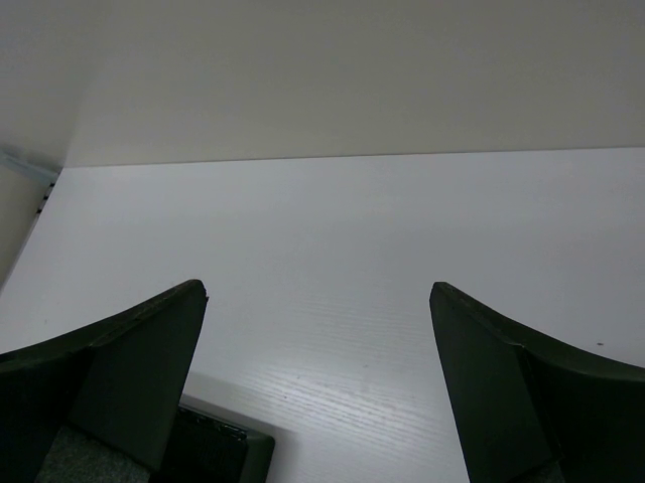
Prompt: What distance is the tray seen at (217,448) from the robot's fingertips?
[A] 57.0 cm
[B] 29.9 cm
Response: B

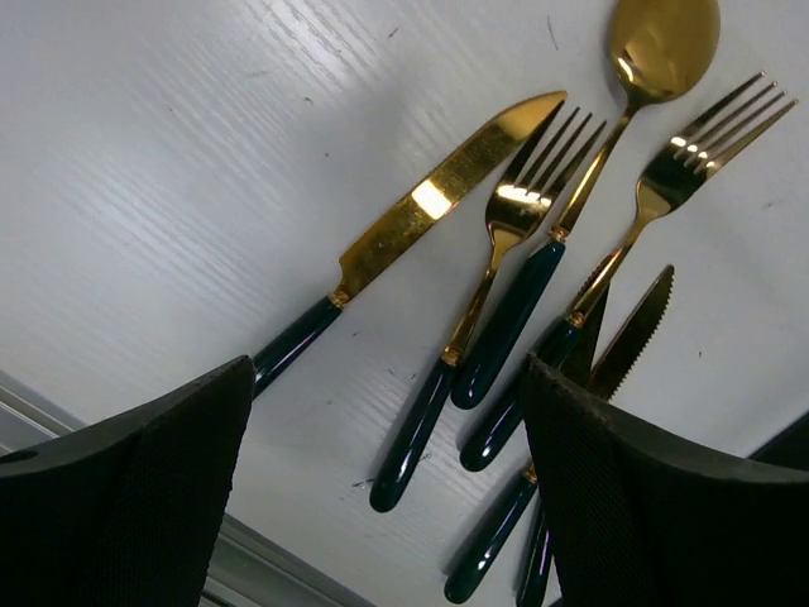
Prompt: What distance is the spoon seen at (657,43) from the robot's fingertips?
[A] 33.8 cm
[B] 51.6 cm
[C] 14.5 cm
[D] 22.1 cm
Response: C

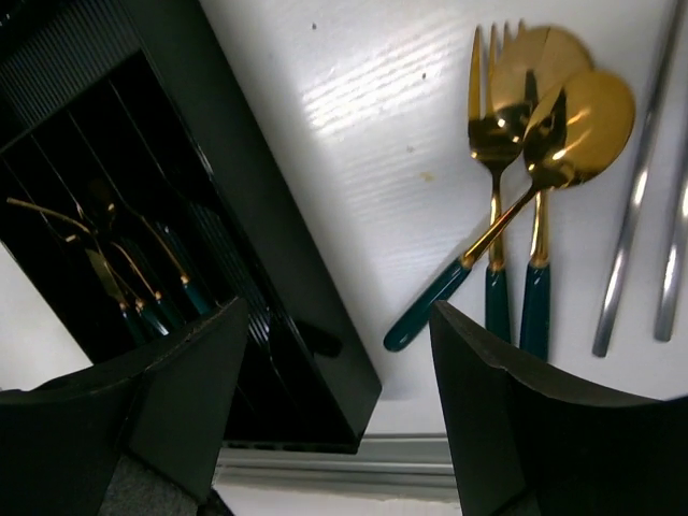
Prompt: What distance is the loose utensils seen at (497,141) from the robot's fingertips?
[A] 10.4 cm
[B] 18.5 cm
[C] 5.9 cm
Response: A

